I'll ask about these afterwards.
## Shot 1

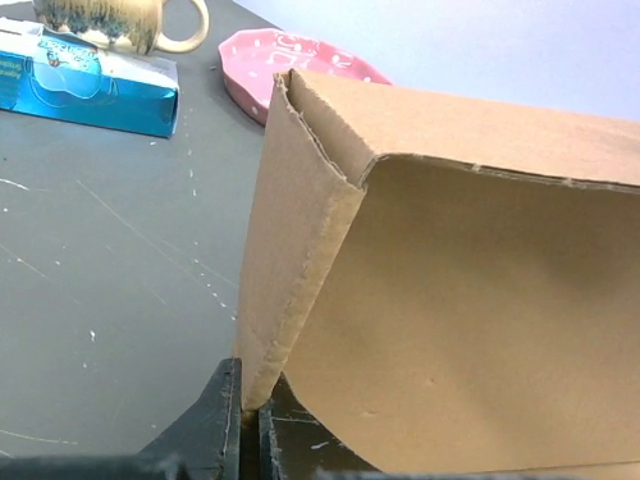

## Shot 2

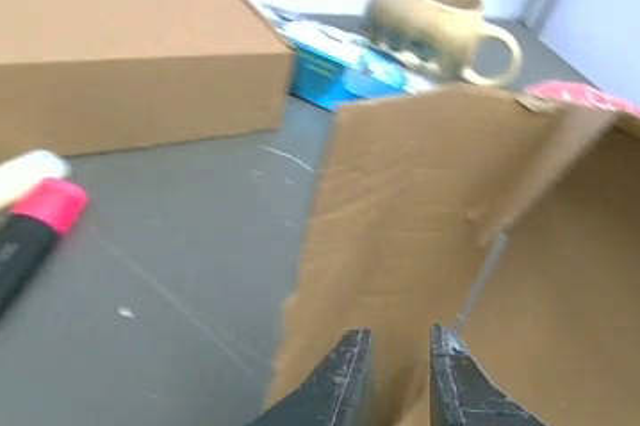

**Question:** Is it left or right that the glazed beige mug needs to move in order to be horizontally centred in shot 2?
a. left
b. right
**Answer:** a

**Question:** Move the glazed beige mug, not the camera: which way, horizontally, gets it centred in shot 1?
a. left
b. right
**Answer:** b

